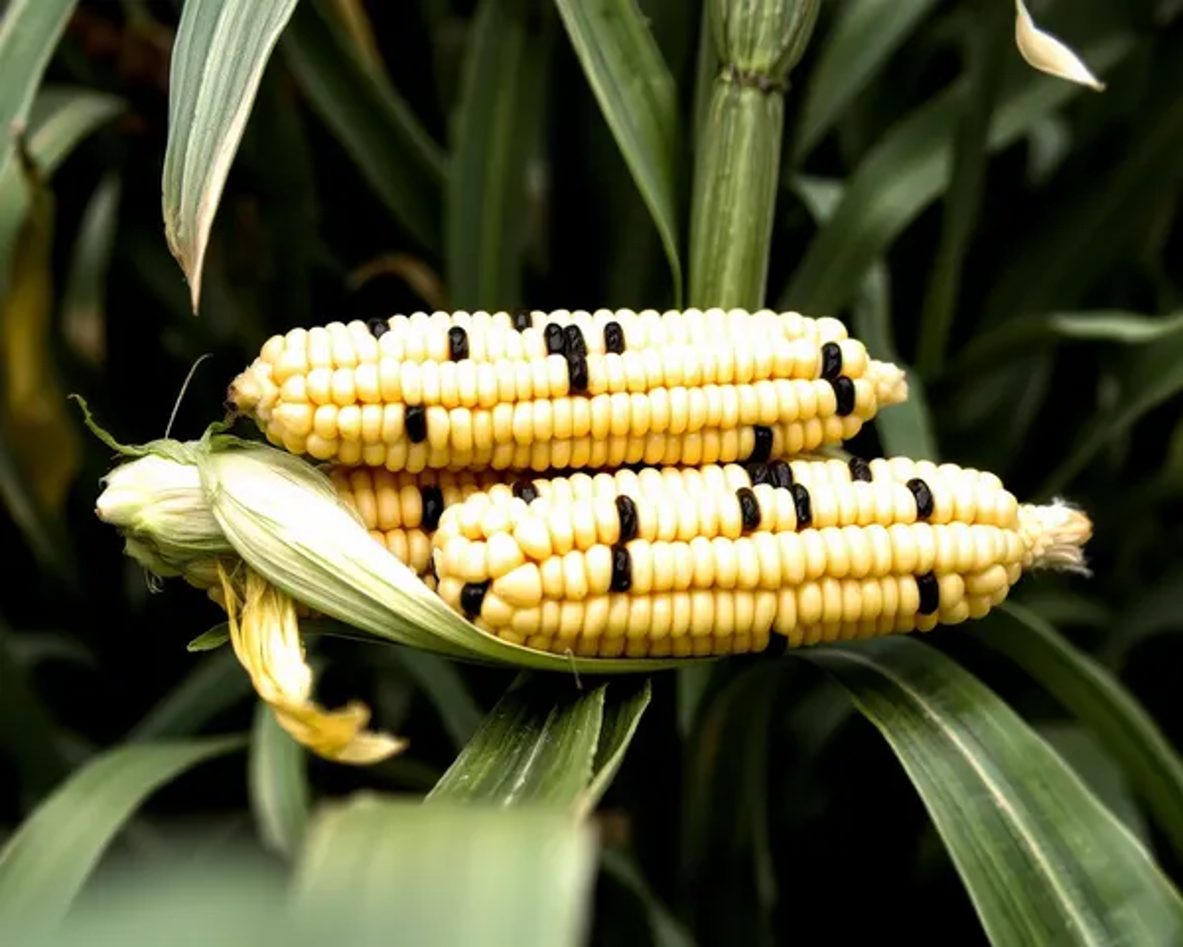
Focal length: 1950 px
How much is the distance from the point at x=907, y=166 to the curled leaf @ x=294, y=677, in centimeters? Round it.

~32cm

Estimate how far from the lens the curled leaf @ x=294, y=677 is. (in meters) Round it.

~0.49m

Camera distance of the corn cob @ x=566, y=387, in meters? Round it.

~0.51m

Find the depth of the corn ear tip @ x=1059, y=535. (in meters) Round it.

~0.54m

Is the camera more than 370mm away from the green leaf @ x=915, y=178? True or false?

true

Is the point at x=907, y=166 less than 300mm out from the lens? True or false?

false

